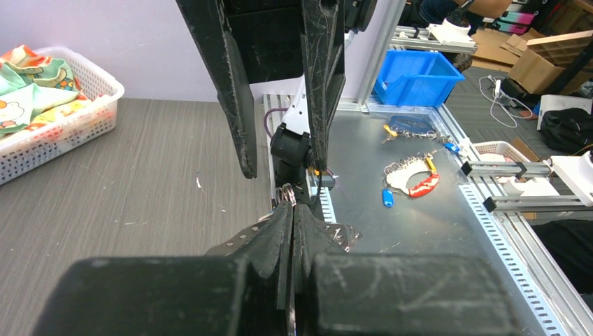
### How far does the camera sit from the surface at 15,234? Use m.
0.508 m.

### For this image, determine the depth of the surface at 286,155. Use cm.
Roughly 56.8 cm.

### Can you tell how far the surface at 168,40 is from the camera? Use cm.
Depth: 72.3 cm.

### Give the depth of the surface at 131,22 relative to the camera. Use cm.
Its depth is about 68.4 cm.

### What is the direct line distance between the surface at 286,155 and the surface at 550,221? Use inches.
I get 34.2 in.

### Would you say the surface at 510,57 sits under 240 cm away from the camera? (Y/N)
N

